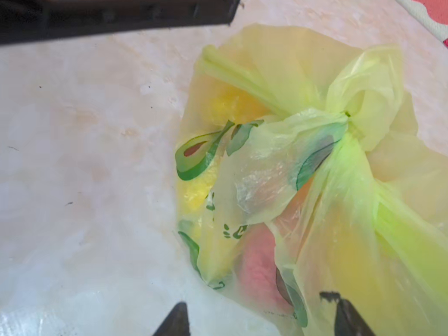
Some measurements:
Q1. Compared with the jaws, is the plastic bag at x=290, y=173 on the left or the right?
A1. right

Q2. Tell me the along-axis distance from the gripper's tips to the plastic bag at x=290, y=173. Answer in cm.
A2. ~7.8 centimeters

